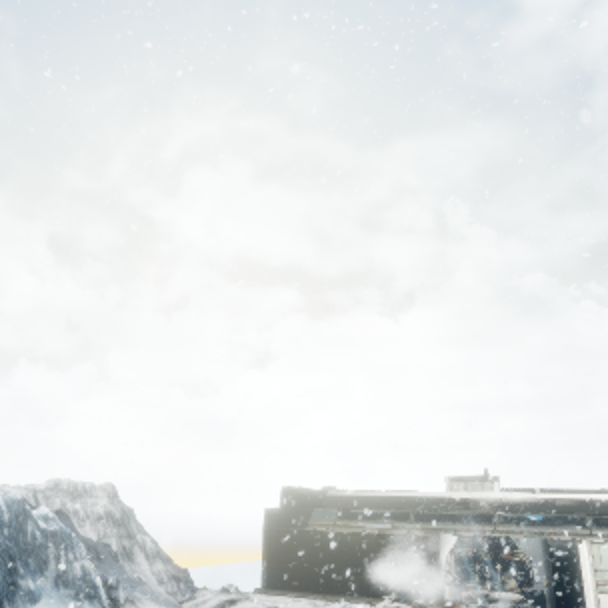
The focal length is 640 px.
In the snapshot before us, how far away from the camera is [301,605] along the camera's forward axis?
2696 cm

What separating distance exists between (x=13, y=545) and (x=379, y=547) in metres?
15.4

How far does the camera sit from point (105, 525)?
27867mm

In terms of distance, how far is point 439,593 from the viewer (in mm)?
27438

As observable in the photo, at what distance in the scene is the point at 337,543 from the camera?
2990 centimetres

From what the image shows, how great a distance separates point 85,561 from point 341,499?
13868mm

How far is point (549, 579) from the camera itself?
26.1 metres

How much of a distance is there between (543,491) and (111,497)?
21.2m

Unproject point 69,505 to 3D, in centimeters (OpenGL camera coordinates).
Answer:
(-1073, -921, -2816)

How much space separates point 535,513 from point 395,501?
21.0 feet

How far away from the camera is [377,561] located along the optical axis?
95.0 feet

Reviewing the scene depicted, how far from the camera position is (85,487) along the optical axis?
29.1m

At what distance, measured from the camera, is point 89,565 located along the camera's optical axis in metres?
23.4

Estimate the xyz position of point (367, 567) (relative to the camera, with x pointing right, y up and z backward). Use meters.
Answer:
(2.61, -11.84, -29.06)

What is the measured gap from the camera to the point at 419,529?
29028 mm

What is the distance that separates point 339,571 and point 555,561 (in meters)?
9.08

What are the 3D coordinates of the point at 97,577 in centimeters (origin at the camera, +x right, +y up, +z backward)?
(-775, -1018, -2318)

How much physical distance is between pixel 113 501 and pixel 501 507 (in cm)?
1767
